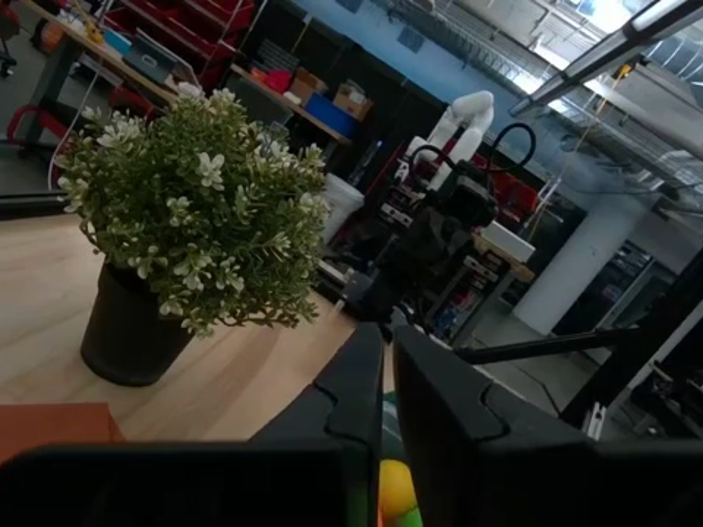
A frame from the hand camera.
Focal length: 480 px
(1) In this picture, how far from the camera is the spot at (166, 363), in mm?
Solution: Around 361 mm.
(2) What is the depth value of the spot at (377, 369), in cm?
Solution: Looks like 8.1 cm.
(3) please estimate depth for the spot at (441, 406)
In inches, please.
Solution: I'd say 2.8 in.
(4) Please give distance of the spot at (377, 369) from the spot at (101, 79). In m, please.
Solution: ~4.043 m
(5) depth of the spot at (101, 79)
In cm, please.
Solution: Estimated at 342.0 cm.
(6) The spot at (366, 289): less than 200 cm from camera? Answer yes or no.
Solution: Yes
